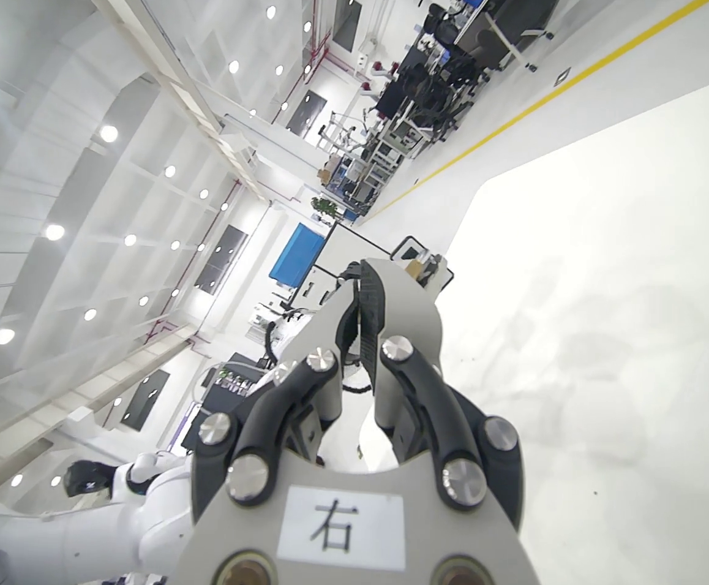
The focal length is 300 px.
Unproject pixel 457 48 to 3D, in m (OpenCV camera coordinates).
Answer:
(1.398, -3.272, 3.637)

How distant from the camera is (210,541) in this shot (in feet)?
0.182

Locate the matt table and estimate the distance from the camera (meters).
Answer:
[592, 247], 0.304 meters

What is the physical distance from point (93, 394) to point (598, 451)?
20.214 ft

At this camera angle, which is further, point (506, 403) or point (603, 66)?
point (603, 66)

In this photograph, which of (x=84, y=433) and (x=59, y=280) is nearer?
(x=59, y=280)

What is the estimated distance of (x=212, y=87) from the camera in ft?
12.899

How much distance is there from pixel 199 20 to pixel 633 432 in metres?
4.827

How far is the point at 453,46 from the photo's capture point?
11.835 ft

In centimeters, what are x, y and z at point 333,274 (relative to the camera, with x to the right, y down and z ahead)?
(-13.7, -14.8, 224.0)

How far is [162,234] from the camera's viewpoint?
476.8cm

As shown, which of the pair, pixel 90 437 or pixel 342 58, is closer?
pixel 90 437

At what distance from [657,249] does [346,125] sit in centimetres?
703.5

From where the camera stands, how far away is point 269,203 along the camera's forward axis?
243.87 inches

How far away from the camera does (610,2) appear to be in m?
1.720

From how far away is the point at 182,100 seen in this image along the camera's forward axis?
3648mm

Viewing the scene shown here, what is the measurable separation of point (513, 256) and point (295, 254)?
2.070m

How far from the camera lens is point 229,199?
19.843ft
